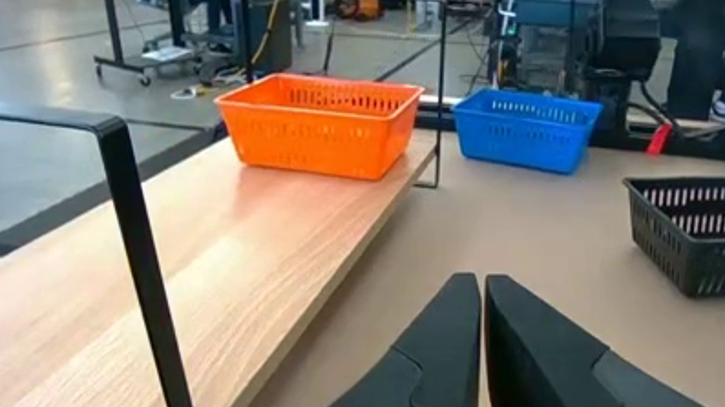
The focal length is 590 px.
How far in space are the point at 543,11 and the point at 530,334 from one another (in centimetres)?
97.6

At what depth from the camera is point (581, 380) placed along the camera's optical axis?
64 millimetres

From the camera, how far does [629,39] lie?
0.625m

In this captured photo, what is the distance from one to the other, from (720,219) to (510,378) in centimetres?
49.9

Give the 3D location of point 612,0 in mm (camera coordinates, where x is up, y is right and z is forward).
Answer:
(222, 274, 617)

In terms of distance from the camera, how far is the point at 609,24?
62.6cm

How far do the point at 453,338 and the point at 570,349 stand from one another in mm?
15

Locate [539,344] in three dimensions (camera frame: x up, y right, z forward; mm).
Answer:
(-18, 23, 74)

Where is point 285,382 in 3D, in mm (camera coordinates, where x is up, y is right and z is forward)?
(-98, -41, 330)

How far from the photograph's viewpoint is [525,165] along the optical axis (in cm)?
62.6

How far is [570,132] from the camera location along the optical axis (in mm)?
585

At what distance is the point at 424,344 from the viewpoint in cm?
7.6

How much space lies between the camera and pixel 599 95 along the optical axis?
2.250 ft

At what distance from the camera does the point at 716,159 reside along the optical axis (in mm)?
643

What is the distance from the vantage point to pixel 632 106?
27.49 inches
